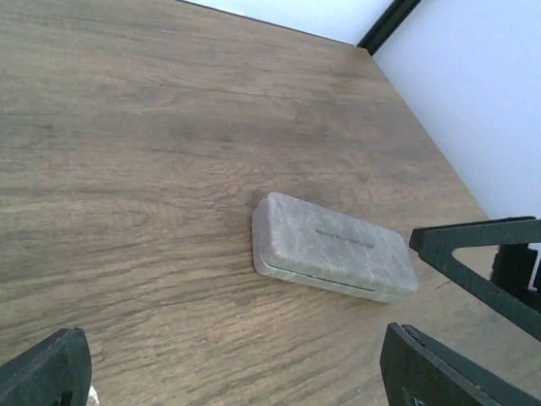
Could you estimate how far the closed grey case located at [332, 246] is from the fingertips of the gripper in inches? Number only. 9.8
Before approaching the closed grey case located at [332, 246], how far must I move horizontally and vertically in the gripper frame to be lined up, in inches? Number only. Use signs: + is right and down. [3.3, 3.7]
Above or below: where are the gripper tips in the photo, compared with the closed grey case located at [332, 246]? below
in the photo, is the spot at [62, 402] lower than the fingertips yes
